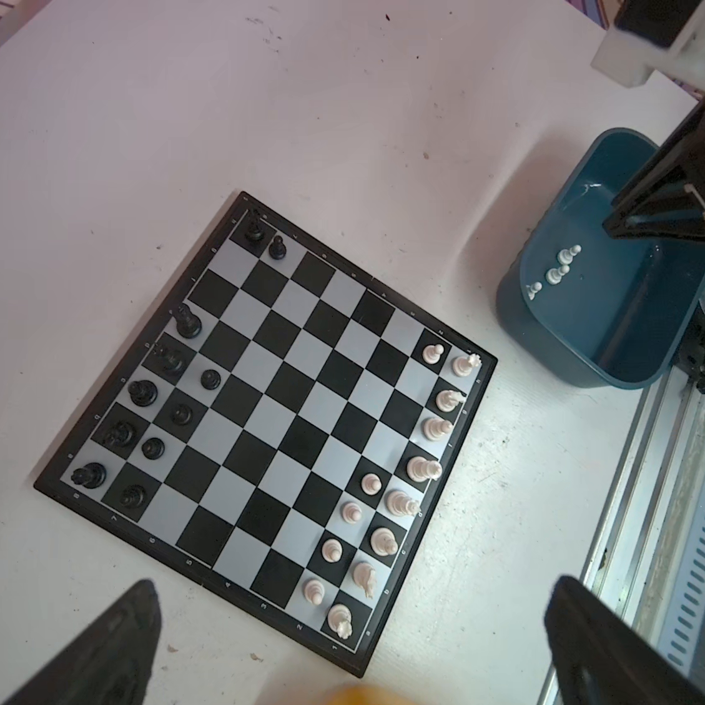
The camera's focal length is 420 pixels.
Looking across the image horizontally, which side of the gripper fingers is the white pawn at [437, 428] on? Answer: Right
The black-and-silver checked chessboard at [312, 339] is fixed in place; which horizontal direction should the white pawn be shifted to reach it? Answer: Left
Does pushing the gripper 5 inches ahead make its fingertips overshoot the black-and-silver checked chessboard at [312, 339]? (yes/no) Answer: No
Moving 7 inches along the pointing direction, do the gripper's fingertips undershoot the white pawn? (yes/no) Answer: Yes
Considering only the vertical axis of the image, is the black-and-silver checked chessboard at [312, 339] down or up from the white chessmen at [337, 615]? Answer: Up
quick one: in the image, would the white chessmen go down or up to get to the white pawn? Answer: Up
